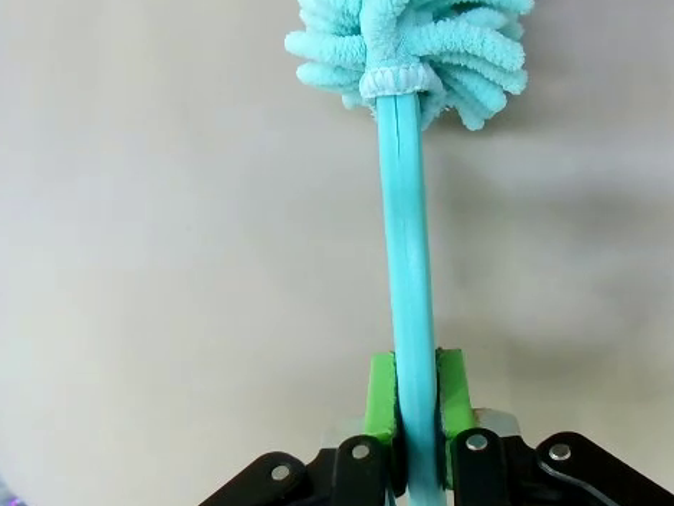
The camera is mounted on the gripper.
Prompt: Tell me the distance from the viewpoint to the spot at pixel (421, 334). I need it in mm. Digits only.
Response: 120

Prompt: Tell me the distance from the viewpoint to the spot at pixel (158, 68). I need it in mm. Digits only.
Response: 262

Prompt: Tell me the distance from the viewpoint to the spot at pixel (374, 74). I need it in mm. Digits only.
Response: 114

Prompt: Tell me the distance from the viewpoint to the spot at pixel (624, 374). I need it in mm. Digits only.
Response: 169

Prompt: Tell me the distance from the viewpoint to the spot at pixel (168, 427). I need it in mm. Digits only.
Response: 273

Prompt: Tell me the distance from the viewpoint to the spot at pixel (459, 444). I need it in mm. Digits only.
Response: 103

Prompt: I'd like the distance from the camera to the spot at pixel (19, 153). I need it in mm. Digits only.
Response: 336

